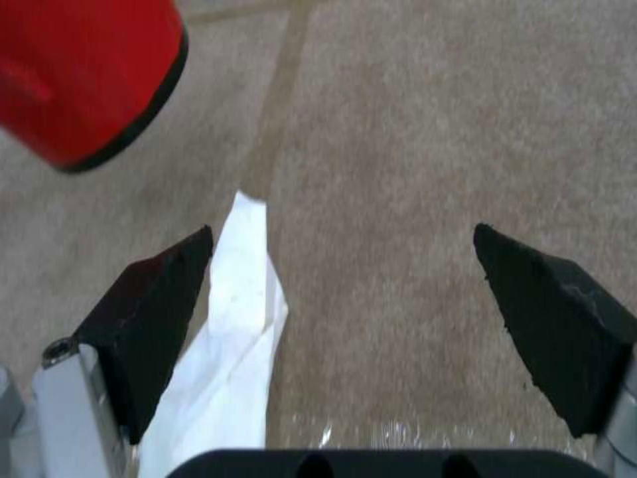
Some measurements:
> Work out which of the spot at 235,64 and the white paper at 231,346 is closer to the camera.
The white paper at 231,346.
